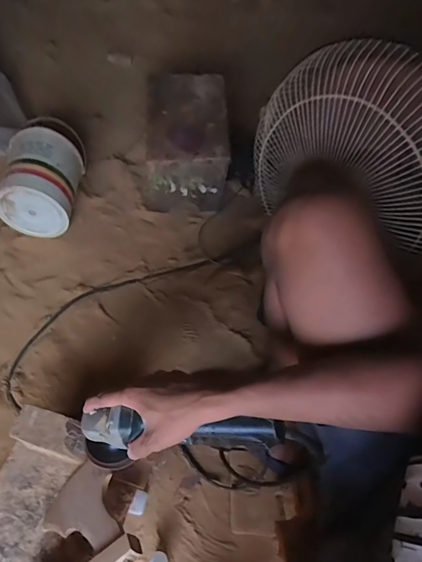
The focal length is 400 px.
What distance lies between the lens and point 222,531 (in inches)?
25.87

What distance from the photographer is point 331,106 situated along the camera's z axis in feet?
1.90

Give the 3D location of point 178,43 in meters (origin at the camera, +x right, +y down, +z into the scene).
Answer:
(-0.131, -0.770, 1.512)

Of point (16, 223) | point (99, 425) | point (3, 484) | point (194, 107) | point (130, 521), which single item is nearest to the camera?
point (99, 425)

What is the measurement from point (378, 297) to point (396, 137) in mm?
206

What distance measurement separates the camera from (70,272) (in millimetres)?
955

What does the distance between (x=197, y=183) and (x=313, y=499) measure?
767 mm

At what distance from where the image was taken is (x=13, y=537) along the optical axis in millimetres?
480

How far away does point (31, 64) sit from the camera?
1.29m

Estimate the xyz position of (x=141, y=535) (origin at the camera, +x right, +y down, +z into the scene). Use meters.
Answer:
(-0.122, 0.458, 0.629)

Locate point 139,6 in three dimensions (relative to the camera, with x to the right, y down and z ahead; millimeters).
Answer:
(-243, -832, 1409)

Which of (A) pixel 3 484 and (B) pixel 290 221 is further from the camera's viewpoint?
(A) pixel 3 484

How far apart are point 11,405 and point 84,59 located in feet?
3.57

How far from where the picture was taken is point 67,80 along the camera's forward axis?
50.42 inches

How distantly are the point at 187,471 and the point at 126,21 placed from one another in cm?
135.8

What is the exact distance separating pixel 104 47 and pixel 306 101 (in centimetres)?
100.6

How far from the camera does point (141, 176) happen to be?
1.16m

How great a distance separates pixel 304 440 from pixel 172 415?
18.1 cm

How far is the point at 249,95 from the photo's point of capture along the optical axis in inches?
61.77

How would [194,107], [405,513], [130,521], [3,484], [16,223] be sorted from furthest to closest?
1. [194,107]
2. [16,223]
3. [130,521]
4. [3,484]
5. [405,513]

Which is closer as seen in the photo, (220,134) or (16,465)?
(16,465)

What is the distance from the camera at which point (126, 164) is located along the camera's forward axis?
116.8cm
